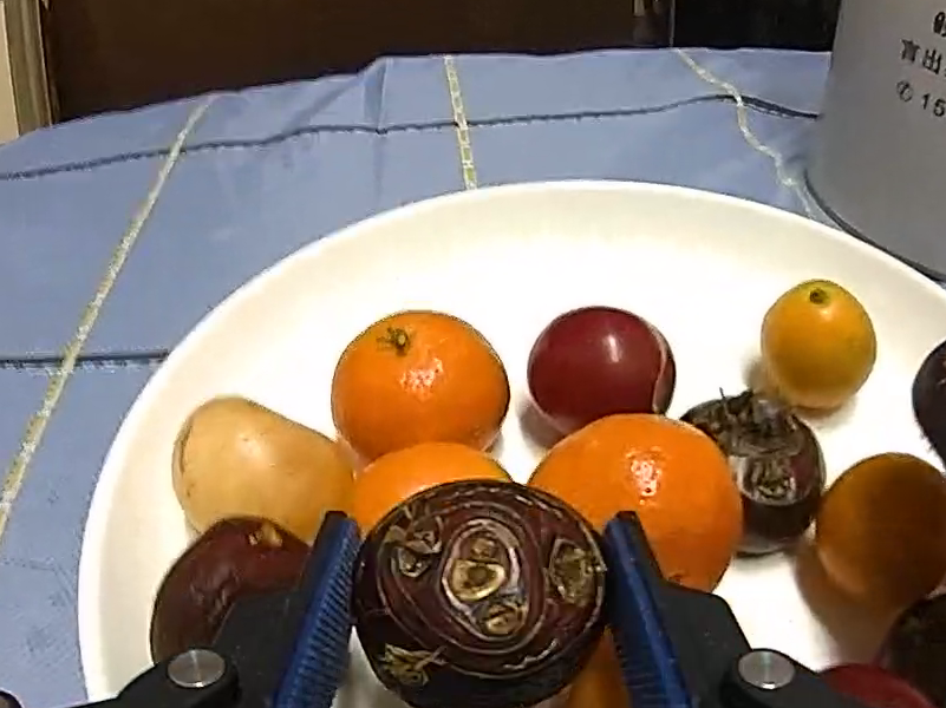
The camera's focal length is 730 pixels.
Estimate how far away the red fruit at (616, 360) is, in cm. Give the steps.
Actual size: about 3.7 cm
Edges: (528, 380), (670, 349)
Size in the image = sqrt((670 - 528)^2 + (380 - 349)^2) = 145 px
Depth = focal length * actual size / size in the image = 730 * 3.7 / 145 = 18.6 cm
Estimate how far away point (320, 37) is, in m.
0.907
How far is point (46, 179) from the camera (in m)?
0.351
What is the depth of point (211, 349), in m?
0.193
